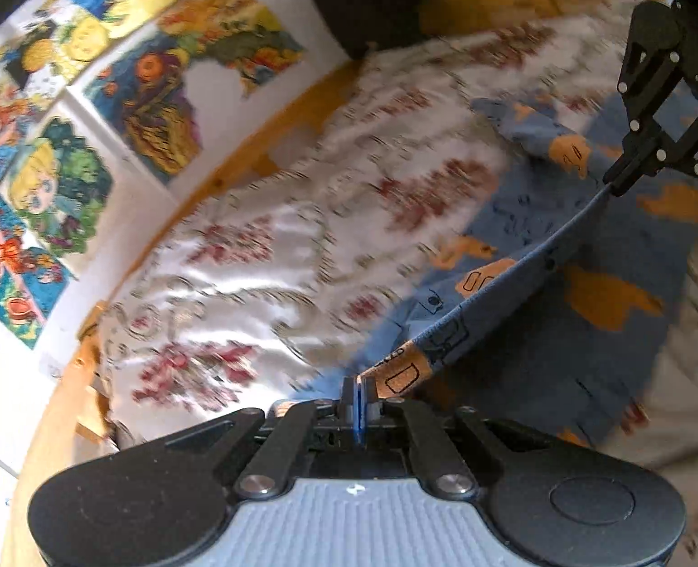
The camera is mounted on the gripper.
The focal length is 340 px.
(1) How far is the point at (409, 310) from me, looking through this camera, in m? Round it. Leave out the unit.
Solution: 0.30
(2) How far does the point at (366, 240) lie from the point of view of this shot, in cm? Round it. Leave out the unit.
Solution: 45
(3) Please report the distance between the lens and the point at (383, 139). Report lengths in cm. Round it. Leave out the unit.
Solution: 54
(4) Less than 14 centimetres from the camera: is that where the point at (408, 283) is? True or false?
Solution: false
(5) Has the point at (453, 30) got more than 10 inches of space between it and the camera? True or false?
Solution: true
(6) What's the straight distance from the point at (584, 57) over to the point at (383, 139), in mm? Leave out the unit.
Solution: 381
